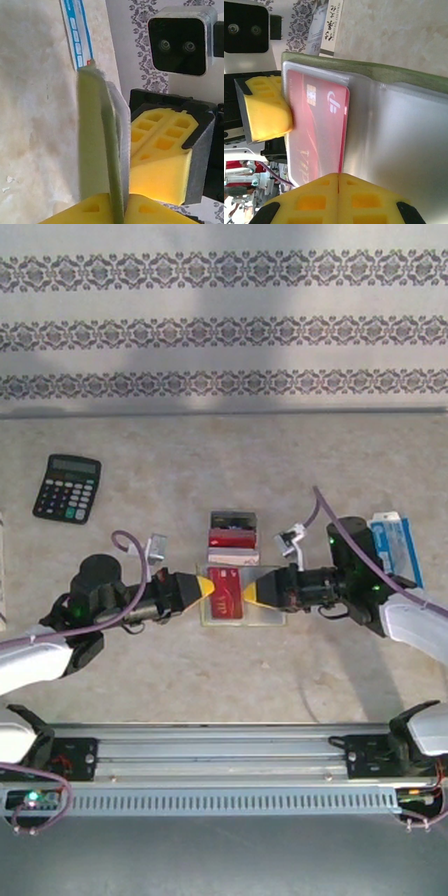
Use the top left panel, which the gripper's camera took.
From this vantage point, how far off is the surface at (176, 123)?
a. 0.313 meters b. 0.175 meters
b
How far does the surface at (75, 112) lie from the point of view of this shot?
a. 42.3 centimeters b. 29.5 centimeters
a
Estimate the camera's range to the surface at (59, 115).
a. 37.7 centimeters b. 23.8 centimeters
a
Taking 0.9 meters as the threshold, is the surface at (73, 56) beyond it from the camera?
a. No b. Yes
a
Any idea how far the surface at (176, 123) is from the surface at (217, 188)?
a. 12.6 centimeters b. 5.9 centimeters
b
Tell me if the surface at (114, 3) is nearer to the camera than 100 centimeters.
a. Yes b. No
a
